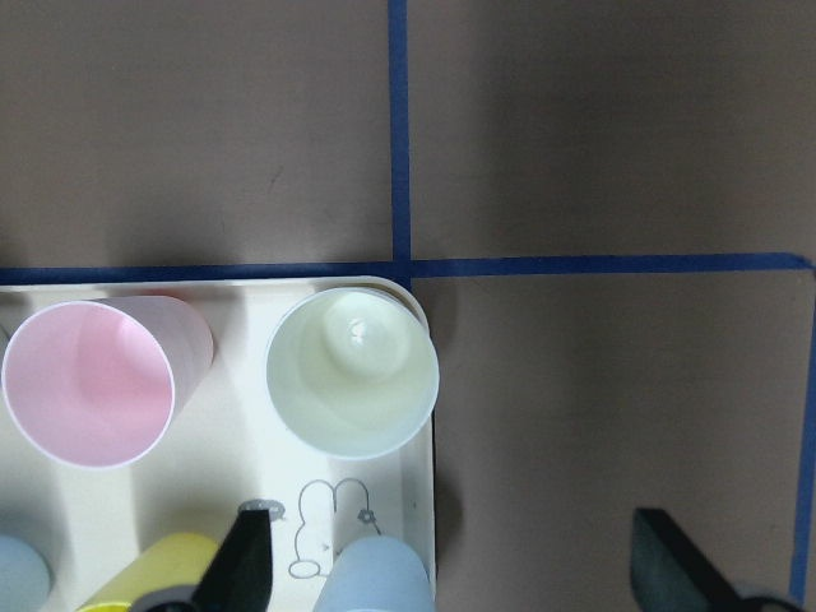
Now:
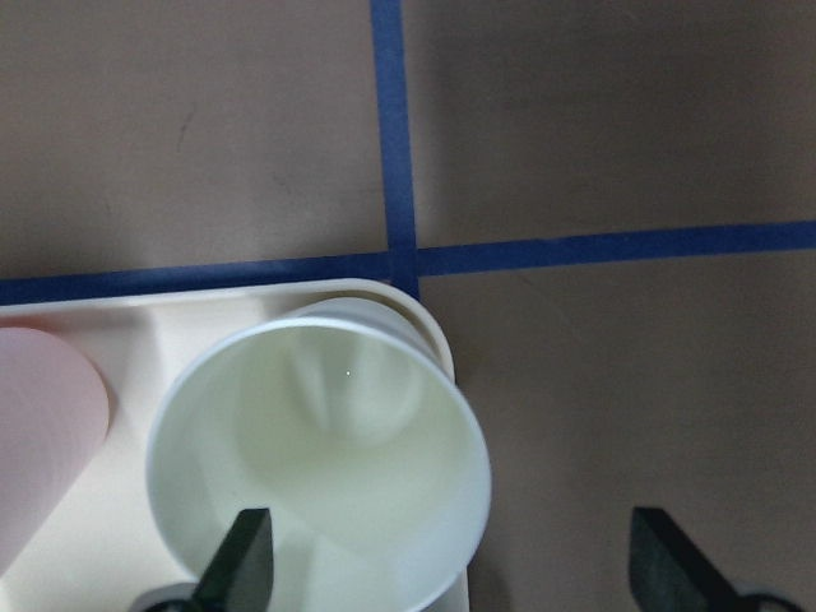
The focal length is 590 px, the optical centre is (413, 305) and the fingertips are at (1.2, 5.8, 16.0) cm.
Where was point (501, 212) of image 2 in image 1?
[464, 240]
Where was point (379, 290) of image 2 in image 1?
[387, 284]
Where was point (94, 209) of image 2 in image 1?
[214, 226]
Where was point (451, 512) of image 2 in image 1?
[416, 408]
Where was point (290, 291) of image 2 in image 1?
[332, 281]
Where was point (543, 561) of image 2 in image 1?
[484, 470]
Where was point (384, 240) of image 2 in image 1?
[390, 254]
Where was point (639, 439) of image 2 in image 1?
[548, 389]
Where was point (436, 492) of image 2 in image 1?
[410, 401]
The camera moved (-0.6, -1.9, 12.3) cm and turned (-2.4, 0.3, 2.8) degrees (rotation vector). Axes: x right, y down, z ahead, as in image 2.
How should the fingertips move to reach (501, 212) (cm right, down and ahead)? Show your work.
Match in image 1: (464, 240)
Lens distortion: small
With the camera's turn undone = (464, 240) rotated by (2.4, -0.3, -2.8) degrees = (457, 213)
Parallax in x = 457 - 501 = -44 px
Pixels from centre = 457 - 413 = 44 px
Depth = (focal length * move right - pixels from centre * move ahead) / parallax = (590 * (-0.6) - 44 * 12.3) / (-44) = (-354 - 541.2) / (-44) = -895.2 / (-44) = 20.3 cm
Right of the camera = (x - centre x) * depth / focal length = (501 - 413) * 20.3 / 590 = 3.0 cm
Down from the camera = (y - centre y) * depth / focal length = (212 - 305) * 20.3 / 590 = -3.2 cm
From the fingertips = (right, down, depth) - fingertips = (3.0, -3.2, 20.3) - (1.2, 5.8, 16.0) = (1.8, -9.0, 4.3) cm
If I closed now, would that point be between the fingertips? no
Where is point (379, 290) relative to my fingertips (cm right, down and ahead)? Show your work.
Match in image 1: (387, 284)
Lens distortion: small
With the camera's turn undone = (387, 284) rotated by (2.4, -0.3, -2.8) degrees = (382, 261)
Parallax in y = 261 - 290 = -29 px
Pixels from centre = 261 - 305 = -44 px
Depth = (focal length * move down - pixels from centre * move ahead) / parallax = (590 * (-1.9) - (-44) * 12.3) / (-29) = (-1121 - (-541.2)) / (-29) = -579.8 / (-29) = 20.0 cm
Right of the camera = (x - centre x) * depth / focal length = (379 - 413) * 20.0 / 590 = -1.2 cm
Down from the camera = (y - centre y) * depth / focal length = (290 - 305) * 20.0 / 590 = -0.5 cm
From the fingertips = (right, down, depth) - fingertips = (-1.2, -0.5, 20.0) - (1.2, 5.8, 16.0) = (-2.4, -6.3, 4.0) cm
If I closed now, would that point be between the fingertips? no
